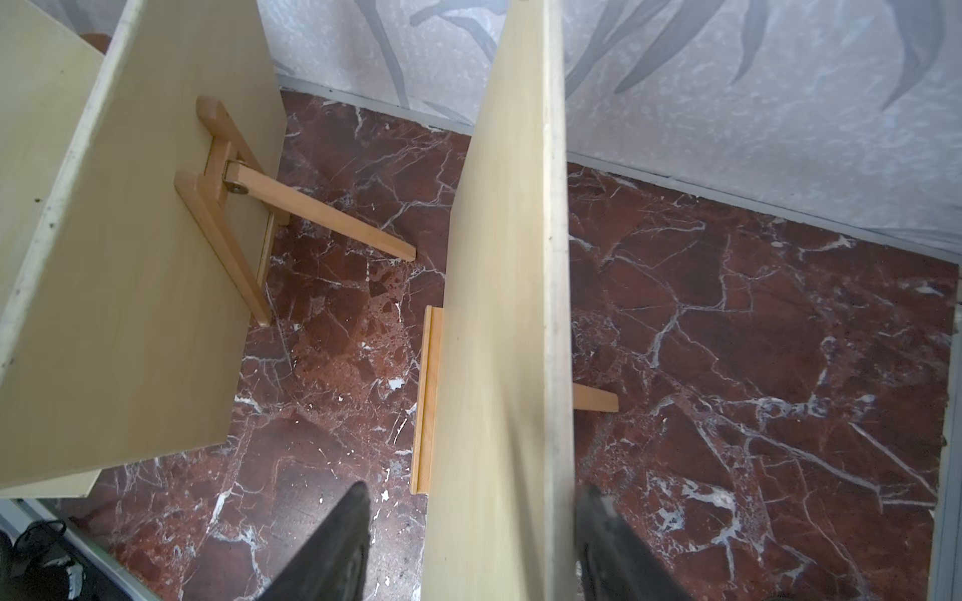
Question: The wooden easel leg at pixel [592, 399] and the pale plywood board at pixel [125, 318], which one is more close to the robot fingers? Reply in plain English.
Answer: Between the wooden easel leg at pixel [592, 399] and the pale plywood board at pixel [125, 318], the end effector is closest to the pale plywood board.

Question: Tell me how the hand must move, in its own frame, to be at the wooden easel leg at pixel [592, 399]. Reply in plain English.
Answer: The TCP reaches the wooden easel leg at pixel [592, 399] after a tool-frame translation of 0.139 m to the right, 0.180 m down and 0.241 m forward.

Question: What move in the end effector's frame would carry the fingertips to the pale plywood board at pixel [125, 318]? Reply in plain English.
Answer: The fingertips will meet the pale plywood board at pixel [125, 318] after a gripper-frame move of 0.233 m to the left, 0.022 m down and 0.133 m forward.

